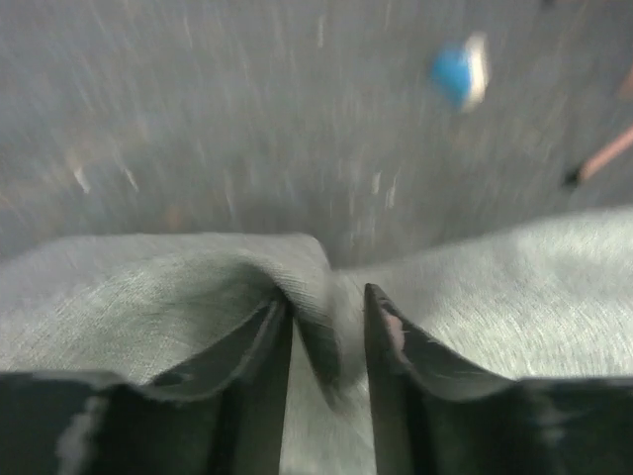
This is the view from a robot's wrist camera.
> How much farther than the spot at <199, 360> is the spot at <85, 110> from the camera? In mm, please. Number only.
360
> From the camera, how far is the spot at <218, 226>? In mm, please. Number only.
448
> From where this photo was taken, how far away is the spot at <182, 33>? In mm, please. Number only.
476
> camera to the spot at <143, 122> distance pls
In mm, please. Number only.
452
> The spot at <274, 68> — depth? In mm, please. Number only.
489
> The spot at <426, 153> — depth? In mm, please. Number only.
508
